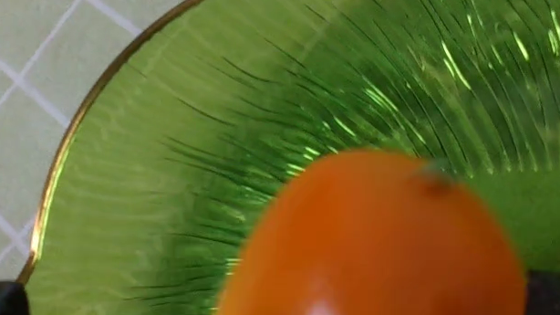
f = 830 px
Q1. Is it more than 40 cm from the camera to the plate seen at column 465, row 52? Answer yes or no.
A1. no

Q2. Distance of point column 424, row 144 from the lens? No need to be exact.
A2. Somewhere near 23 cm.

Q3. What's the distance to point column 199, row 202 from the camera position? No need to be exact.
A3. It's about 24 cm away.

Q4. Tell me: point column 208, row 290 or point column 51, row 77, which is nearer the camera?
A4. I'd say point column 208, row 290.

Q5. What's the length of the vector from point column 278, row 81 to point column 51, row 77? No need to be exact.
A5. approx 13 cm

